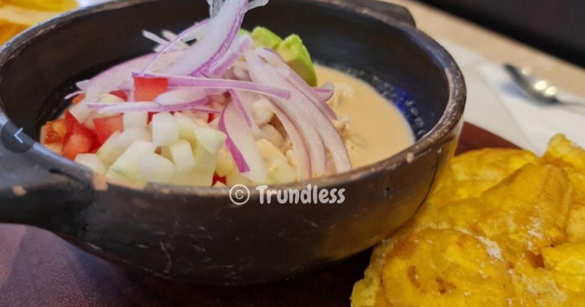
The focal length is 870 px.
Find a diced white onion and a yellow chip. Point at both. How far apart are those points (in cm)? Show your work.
Diced white onion: pixel (155, 168), depth ≈ 26.6 cm
Yellow chip: pixel (444, 271), depth ≈ 29.1 cm
Gap in the image plane ≈ 9.9 cm
Depth gap = 29.1 − 26.6 = 2.5 cm
Distance = √(gap in the image plane² + depth gap²) = √(9.9² + 2.5²) = 10.2 cm
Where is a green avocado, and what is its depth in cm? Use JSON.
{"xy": [297, 58], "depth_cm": 35.0}
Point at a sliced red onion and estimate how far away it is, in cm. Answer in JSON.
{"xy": [221, 84], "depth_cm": 30.7}
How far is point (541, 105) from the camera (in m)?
0.47
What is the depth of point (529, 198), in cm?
31.0
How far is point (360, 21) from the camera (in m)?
0.38
